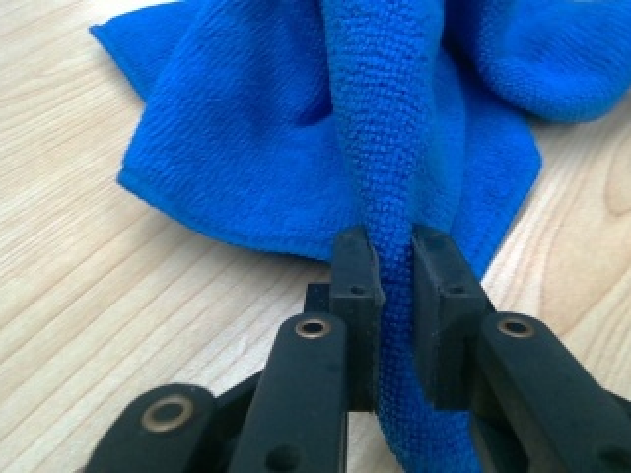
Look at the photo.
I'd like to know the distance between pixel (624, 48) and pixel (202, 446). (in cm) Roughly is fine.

18

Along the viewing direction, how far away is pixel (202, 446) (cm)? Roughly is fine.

6

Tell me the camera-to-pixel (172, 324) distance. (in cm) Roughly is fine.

14

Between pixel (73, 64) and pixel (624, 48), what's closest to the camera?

pixel (624, 48)

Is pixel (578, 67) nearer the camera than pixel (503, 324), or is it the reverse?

pixel (503, 324)

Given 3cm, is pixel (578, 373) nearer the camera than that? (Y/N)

N

